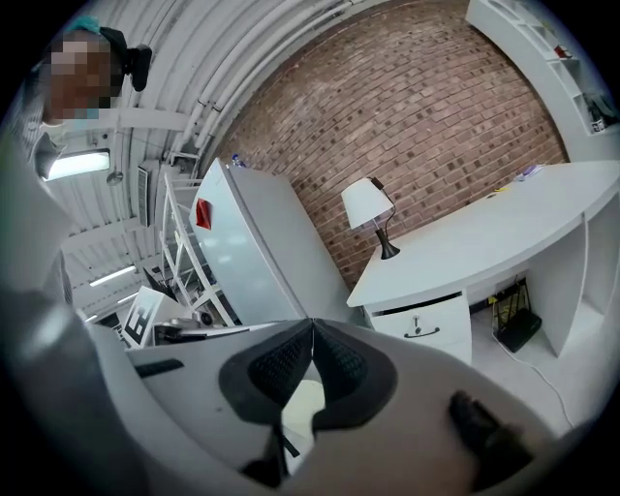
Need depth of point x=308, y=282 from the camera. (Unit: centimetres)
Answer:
71.4 centimetres
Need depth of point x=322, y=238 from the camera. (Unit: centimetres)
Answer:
111.0 centimetres
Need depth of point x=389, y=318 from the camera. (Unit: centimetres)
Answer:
42.0 centimetres
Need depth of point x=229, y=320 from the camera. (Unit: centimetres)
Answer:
82.4 centimetres
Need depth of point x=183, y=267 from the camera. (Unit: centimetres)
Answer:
123.6 centimetres
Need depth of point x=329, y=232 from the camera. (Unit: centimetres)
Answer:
106.5 centimetres
